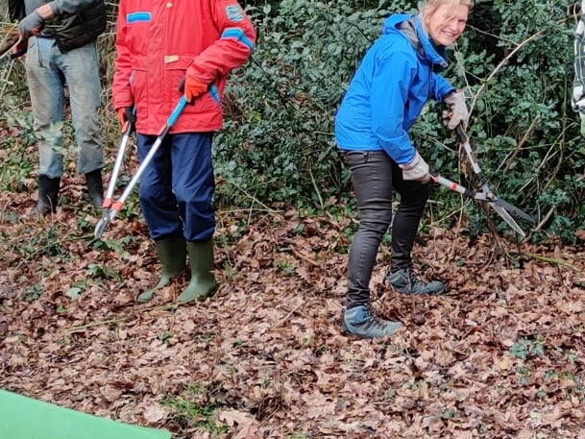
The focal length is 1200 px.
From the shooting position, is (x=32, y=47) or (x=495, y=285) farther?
(x=32, y=47)

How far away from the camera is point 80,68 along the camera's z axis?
24.2ft

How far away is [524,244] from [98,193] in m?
2.71

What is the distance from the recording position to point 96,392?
226 inches

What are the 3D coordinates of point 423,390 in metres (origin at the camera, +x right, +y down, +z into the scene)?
(0.57, 0.75, 5.29)

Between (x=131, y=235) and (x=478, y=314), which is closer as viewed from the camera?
(x=478, y=314)

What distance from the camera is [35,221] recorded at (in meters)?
7.91

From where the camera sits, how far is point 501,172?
697 cm

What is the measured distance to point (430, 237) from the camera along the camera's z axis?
7.21 meters

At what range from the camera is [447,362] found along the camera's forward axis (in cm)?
553

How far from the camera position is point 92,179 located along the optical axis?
307 inches

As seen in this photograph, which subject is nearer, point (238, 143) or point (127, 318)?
point (127, 318)

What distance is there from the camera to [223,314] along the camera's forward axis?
641cm

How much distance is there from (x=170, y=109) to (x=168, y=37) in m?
0.36

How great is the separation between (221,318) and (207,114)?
105cm

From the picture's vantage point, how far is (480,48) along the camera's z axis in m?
7.61

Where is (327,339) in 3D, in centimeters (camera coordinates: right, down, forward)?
(18, 58, 591)

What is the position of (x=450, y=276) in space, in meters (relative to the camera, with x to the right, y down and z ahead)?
(0.87, 0.32, 6.66)

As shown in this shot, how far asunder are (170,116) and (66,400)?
4.81 ft

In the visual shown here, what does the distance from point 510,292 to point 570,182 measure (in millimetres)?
916

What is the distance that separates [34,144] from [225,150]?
5.76ft
